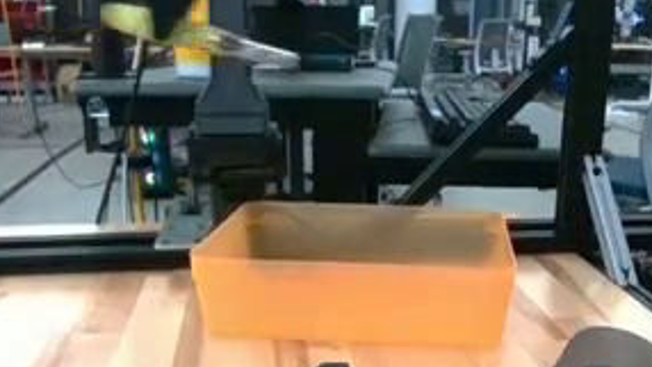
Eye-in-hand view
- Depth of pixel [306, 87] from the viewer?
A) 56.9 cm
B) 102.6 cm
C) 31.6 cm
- B)
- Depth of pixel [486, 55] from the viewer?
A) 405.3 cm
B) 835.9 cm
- A)
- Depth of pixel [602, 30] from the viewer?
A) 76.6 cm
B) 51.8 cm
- A)
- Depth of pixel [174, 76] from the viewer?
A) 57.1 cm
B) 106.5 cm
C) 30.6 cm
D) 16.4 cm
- B)
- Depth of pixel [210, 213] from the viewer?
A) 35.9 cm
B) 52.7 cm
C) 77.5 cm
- C)
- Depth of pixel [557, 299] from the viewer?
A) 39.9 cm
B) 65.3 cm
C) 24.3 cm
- B)
